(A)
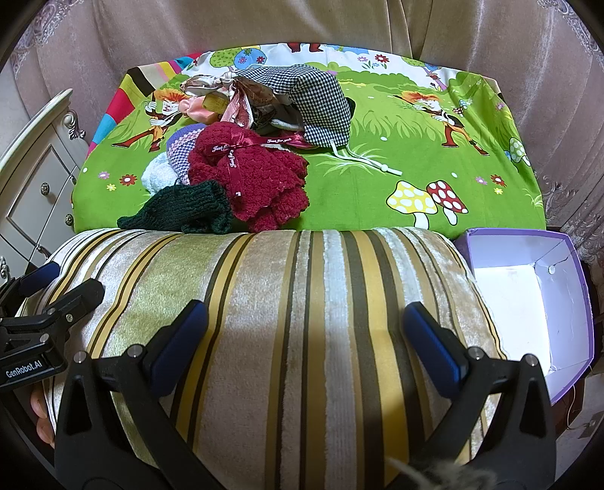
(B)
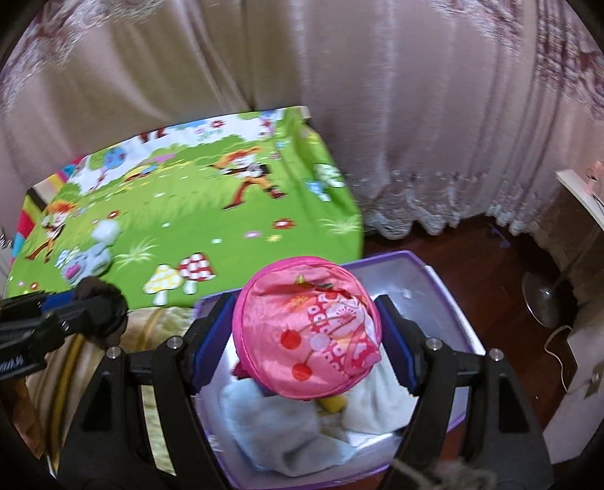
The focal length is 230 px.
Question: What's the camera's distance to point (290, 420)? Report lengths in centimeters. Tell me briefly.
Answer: Point (290, 420) sits about 20.9 cm away.

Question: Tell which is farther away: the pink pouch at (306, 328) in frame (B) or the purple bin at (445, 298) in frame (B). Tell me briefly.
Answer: The farther one is the purple bin.

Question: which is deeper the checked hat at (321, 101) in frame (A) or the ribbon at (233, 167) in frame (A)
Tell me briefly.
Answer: The checked hat is more distant.

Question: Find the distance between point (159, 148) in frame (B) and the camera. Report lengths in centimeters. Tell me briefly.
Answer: Roughly 60.9 cm from the viewpoint.

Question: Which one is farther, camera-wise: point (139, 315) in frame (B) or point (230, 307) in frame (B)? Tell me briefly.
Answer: Point (139, 315) in frame (B) is more distant.

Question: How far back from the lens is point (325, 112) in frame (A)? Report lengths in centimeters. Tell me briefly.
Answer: The depth is 25.0 cm.

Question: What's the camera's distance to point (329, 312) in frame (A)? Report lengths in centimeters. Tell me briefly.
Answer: Estimated at 10.7 cm.

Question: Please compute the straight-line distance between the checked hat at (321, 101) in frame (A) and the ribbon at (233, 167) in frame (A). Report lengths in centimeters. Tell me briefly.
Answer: Best guess: 13.6 cm.

